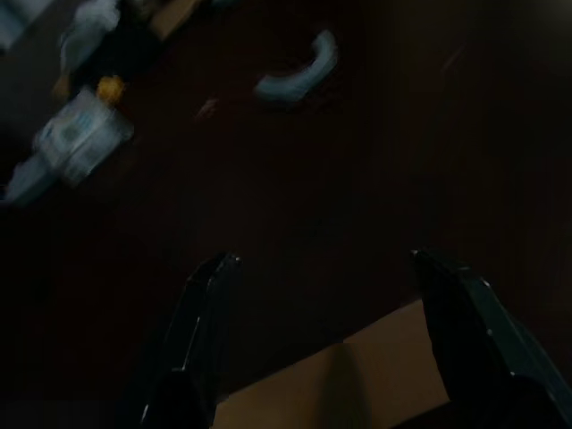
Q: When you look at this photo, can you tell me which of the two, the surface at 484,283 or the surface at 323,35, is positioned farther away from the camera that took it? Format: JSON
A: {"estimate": "surface at 323,35"}
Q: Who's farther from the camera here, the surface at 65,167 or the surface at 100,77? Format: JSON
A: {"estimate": "surface at 100,77"}
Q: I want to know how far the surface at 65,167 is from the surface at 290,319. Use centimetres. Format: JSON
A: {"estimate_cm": 23.8}
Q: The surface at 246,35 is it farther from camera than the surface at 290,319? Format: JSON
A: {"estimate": true}
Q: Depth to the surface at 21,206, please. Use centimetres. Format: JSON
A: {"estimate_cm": 31.7}
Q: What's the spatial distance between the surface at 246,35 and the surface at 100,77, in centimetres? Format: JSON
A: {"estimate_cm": 14.9}
